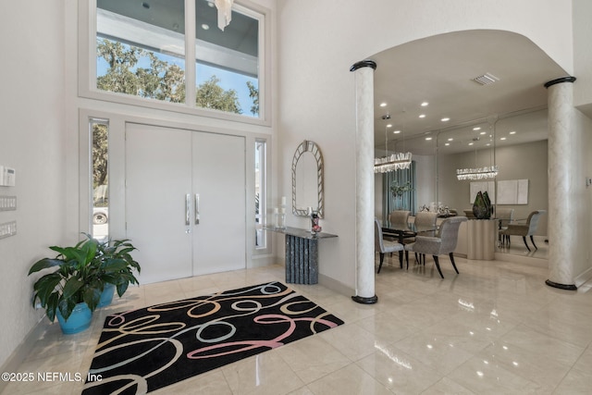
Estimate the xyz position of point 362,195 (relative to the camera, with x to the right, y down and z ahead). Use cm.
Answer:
(85, -2, 333)

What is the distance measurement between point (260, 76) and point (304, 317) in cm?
457

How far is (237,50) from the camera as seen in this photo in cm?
514

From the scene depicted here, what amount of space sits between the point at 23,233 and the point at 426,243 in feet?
17.1

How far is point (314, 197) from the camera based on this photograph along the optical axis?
422 centimetres

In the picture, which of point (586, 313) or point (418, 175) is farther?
point (418, 175)

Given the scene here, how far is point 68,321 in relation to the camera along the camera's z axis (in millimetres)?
2615

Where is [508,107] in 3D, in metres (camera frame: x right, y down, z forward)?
(4.16, -1.76, 5.08)

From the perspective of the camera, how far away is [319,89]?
4133 mm

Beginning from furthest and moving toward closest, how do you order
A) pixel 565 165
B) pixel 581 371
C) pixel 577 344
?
pixel 565 165, pixel 577 344, pixel 581 371

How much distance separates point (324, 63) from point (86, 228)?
14.0ft

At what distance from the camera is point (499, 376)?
193 centimetres

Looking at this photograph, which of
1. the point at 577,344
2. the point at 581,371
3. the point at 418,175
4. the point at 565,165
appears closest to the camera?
the point at 581,371

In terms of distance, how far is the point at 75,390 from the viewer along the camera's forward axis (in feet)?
6.06

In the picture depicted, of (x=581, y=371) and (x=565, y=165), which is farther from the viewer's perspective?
(x=565, y=165)

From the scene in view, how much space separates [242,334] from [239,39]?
5.22 meters

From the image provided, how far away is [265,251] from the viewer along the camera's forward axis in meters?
5.28

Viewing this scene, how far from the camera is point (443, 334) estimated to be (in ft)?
8.32

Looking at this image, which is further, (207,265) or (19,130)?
(207,265)

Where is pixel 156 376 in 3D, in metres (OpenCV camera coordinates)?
(-1.06, 1.36, 1.97)

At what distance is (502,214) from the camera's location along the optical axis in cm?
570

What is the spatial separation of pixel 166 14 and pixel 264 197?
362cm

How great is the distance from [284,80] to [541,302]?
17.4 feet
